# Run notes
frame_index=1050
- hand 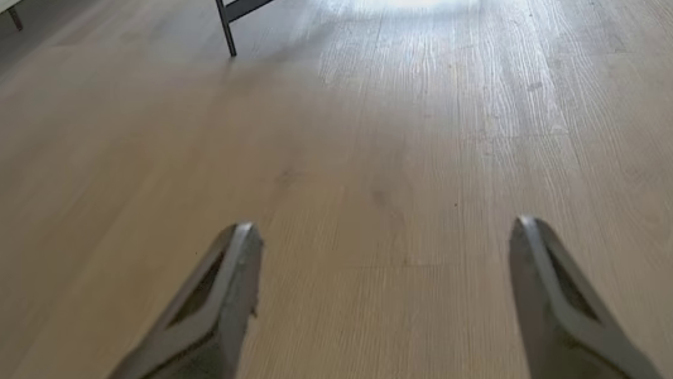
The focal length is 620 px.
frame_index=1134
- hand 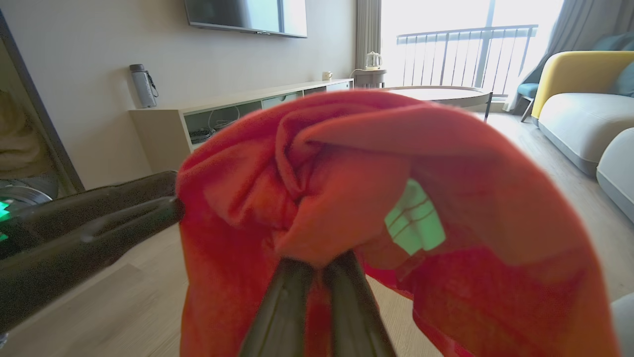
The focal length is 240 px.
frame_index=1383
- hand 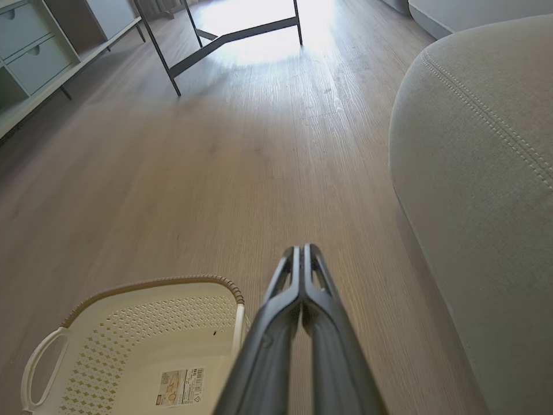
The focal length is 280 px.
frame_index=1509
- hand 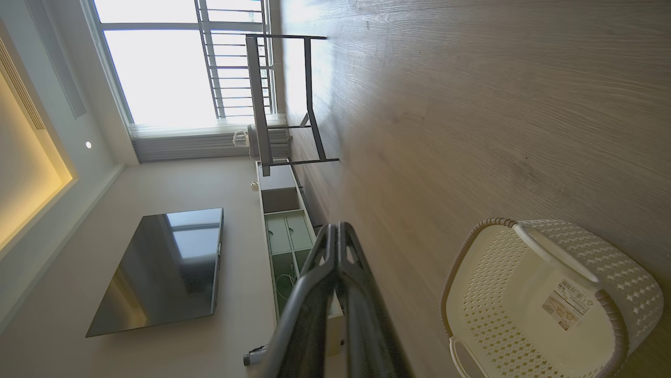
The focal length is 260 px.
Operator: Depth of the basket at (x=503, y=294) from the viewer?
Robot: 45.6 cm
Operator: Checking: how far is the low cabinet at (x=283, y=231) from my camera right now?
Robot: 184.7 cm
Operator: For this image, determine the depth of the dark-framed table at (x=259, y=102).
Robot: 130.4 cm
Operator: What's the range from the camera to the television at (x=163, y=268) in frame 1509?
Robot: 182.0 cm
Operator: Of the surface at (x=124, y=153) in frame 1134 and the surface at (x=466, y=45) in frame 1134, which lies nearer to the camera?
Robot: the surface at (x=124, y=153) in frame 1134
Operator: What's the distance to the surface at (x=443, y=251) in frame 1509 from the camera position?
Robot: 71.8 cm
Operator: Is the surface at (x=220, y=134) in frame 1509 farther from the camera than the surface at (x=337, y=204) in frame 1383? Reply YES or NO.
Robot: YES
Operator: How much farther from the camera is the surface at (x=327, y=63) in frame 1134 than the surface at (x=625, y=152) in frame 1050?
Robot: 167.6 cm
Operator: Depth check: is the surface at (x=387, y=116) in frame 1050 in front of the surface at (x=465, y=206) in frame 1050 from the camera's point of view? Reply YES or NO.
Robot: NO
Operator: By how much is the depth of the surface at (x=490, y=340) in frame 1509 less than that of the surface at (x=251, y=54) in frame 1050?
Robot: 96.8 cm
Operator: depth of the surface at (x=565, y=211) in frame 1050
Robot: 82.8 cm
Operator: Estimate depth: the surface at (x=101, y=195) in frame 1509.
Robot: 260.1 cm
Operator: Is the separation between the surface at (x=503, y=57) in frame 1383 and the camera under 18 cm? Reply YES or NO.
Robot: NO
